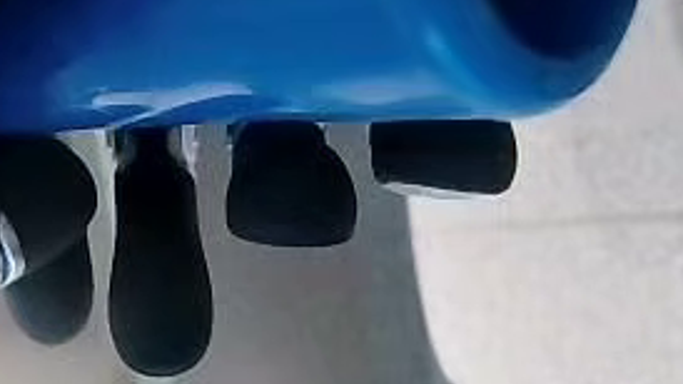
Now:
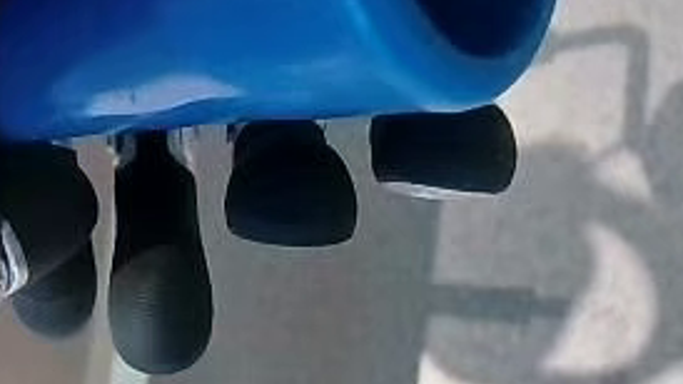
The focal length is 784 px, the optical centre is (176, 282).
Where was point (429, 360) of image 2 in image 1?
hidden
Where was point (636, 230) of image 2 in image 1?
out of view
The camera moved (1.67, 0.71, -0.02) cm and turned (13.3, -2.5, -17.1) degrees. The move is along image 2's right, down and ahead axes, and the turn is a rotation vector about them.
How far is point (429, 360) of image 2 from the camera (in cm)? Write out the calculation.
Match in image 1: hidden, so can't triangulate
Depth ~ 55.4 cm
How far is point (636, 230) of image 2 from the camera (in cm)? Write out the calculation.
Match in image 1: out of view, so can't triangulate
Depth ~ 48.3 cm
